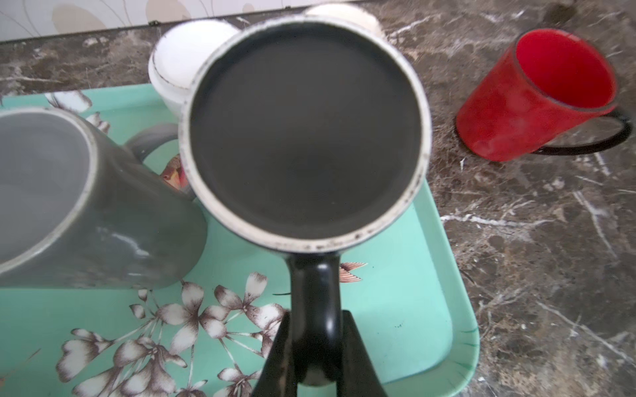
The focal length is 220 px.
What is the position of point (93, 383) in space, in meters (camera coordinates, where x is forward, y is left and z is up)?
(0.164, 0.164, -0.128)

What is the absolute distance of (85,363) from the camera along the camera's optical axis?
168 millimetres

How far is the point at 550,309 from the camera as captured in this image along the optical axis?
206 mm

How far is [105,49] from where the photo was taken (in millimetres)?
272

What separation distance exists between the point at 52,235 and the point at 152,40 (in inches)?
11.76

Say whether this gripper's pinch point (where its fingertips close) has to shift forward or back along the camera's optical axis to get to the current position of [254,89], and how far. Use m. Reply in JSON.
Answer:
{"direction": "back", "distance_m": 0.023}

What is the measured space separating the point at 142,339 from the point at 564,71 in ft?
1.423

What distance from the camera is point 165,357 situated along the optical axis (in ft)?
0.563

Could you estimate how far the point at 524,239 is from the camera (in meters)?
0.226

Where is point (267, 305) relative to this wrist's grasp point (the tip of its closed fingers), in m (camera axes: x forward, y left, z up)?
(0.094, 0.039, -0.033)

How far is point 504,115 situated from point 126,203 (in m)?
0.295

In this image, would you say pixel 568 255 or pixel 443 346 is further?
pixel 568 255

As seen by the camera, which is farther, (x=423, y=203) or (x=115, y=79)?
(x=115, y=79)

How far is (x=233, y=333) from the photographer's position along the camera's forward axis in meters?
0.180

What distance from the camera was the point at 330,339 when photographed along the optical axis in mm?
66

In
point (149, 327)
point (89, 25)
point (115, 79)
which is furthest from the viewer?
point (89, 25)

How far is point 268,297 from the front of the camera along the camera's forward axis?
190 mm

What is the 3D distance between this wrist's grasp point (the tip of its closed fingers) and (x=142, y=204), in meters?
0.106

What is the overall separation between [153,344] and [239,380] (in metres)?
0.073

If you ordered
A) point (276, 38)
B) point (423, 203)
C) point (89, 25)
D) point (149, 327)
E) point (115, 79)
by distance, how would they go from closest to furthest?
point (276, 38) → point (149, 327) → point (423, 203) → point (115, 79) → point (89, 25)

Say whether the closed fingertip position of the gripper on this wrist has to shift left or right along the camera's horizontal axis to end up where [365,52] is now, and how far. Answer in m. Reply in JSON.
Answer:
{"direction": "right", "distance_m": 0.017}

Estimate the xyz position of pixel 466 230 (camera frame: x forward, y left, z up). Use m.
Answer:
(0.225, -0.154, -0.030)

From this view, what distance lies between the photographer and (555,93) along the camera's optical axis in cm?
22.1

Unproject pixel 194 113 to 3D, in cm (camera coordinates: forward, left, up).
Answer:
(6.8, 3.7, 2.4)

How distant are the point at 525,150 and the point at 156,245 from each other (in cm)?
33.1

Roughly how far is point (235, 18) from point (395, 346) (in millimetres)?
417

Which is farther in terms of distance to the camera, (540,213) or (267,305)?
(540,213)
